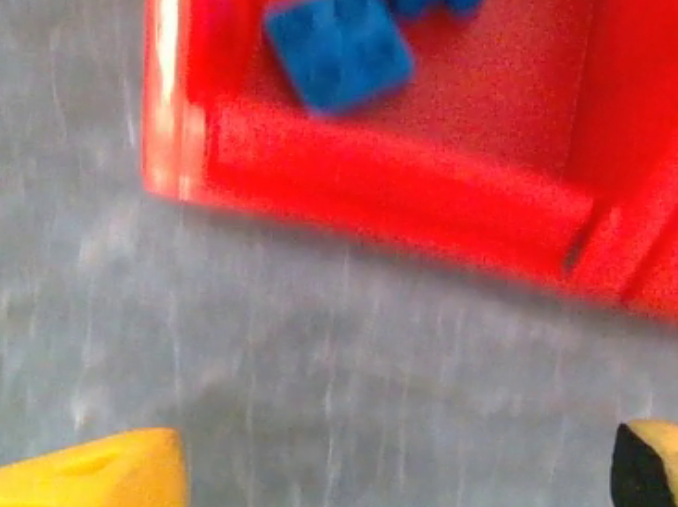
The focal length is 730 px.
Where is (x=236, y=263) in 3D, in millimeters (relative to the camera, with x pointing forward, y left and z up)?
(203, 28, -3)

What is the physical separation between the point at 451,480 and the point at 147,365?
3.40 inches

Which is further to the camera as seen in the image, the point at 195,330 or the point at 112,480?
the point at 195,330

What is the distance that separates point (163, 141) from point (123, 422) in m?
0.078

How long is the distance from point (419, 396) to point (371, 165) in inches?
2.77

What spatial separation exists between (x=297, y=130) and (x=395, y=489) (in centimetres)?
10.0

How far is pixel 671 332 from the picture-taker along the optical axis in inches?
8.20

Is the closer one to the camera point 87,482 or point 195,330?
point 87,482

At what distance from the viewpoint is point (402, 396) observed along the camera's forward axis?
20.1cm

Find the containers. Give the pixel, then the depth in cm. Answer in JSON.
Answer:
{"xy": [356, 182], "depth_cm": 16.9}

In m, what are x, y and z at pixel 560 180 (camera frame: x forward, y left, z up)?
(0.210, -0.065, 0.021)

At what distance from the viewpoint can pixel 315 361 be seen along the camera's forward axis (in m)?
0.201

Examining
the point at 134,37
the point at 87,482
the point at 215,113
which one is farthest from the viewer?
the point at 134,37

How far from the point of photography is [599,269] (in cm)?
17.0

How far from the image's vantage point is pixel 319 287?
20.4 centimetres

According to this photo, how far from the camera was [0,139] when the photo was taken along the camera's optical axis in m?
0.203

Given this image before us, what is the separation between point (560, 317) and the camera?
207 mm

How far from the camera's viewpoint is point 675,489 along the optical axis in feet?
0.238
